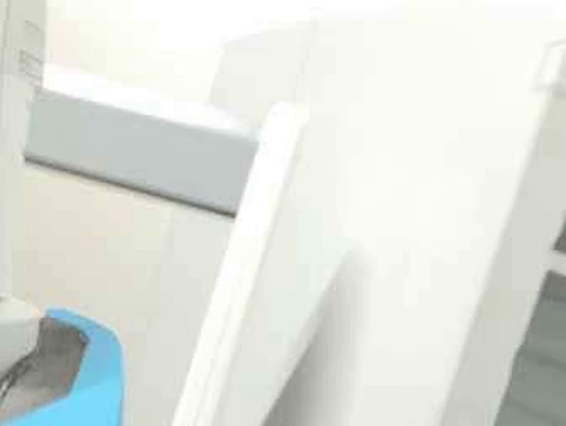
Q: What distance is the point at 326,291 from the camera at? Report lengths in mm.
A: 418
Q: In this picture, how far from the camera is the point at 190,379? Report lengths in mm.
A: 339
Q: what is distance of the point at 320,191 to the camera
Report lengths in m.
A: 0.454
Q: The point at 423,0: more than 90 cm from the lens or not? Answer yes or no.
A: no
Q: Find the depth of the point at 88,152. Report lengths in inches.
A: 14.8
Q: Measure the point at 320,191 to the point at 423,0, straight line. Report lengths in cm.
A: 11.8
